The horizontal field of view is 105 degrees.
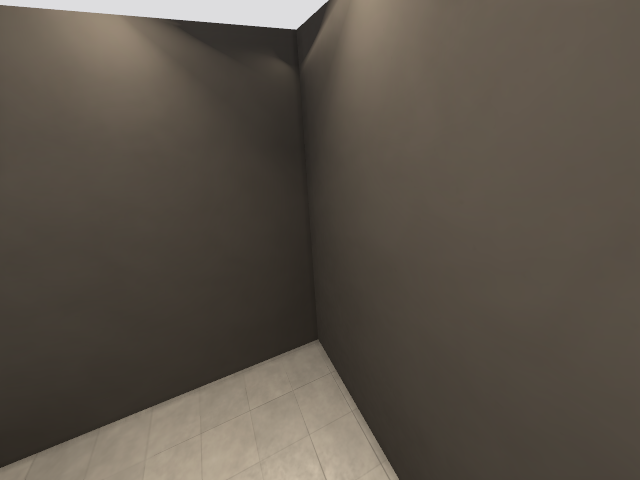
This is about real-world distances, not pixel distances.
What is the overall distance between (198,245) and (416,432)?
1.621m

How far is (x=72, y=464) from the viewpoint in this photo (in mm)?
1655

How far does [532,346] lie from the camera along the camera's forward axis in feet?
2.044

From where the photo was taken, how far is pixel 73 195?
1274 millimetres

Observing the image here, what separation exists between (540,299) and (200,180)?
1617 millimetres

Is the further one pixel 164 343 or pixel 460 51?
pixel 164 343

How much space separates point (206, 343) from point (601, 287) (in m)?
2.189

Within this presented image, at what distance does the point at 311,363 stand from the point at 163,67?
2335 mm

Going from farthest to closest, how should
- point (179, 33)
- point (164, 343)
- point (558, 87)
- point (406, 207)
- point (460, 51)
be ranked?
1. point (164, 343)
2. point (179, 33)
3. point (406, 207)
4. point (460, 51)
5. point (558, 87)

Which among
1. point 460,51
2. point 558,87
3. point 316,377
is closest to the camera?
point 558,87

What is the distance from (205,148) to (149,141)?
0.889ft

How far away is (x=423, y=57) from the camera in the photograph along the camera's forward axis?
0.717 meters

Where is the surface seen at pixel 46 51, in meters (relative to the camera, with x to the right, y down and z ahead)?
(-1.166, -0.804, 1.055)

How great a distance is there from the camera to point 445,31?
0.643 m

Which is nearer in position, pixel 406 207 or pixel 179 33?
pixel 406 207

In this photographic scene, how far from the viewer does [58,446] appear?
1753 mm

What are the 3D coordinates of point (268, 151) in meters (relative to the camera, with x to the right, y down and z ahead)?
(-0.331, -0.569, 1.592)

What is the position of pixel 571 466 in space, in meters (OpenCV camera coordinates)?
(0.613, 0.552, 0.603)

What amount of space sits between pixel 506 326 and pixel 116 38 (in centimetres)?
189.3

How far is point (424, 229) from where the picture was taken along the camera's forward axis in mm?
863

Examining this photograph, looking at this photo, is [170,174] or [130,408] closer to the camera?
[170,174]

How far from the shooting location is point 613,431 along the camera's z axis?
0.514 m

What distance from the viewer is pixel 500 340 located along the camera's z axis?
698mm
